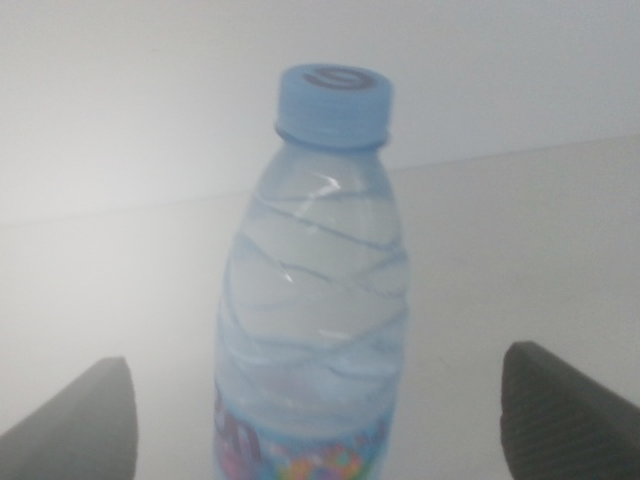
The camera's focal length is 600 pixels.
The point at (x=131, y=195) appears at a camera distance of 42.4 cm.
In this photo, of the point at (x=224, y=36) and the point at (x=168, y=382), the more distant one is the point at (x=224, y=36).
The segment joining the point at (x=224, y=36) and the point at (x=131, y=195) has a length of 12.7 cm.
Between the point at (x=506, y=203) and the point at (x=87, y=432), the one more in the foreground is the point at (x=87, y=432).
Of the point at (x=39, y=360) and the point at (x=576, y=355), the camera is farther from the point at (x=576, y=355).
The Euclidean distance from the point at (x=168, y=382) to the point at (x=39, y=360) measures 6.9 cm.
